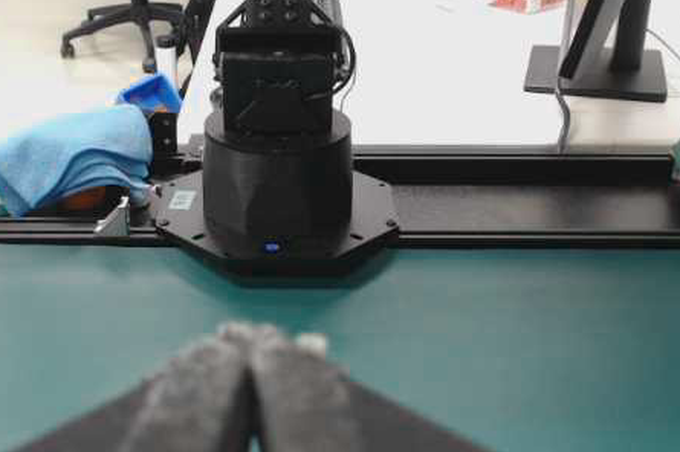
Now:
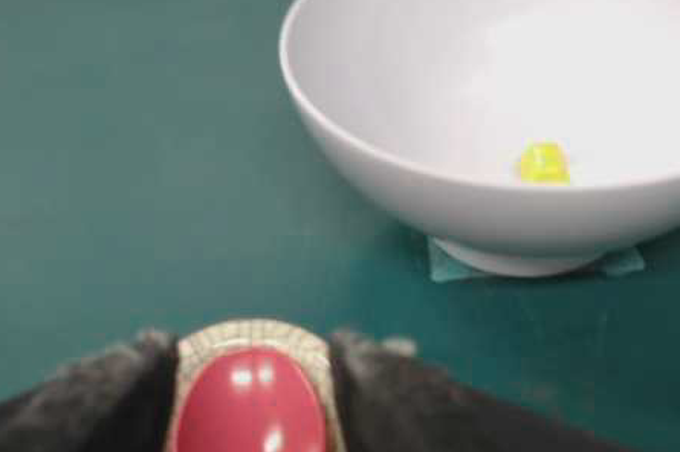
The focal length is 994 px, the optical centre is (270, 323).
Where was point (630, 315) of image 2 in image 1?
out of view
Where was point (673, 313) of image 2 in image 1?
out of view
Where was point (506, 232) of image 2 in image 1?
out of view
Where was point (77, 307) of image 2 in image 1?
out of view
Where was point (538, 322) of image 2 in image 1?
out of view
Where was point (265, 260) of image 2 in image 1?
out of view
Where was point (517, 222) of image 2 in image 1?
out of view
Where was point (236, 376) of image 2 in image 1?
out of view
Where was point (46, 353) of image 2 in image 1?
out of view
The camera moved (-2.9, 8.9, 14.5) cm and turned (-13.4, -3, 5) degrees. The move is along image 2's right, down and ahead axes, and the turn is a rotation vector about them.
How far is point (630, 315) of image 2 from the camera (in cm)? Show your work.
In image 1: out of view, so can't triangulate
Estimated depth ≈ 29.1 cm
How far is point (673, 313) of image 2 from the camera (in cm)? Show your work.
In image 1: out of view, so can't triangulate
Estimated depth ≈ 29.0 cm
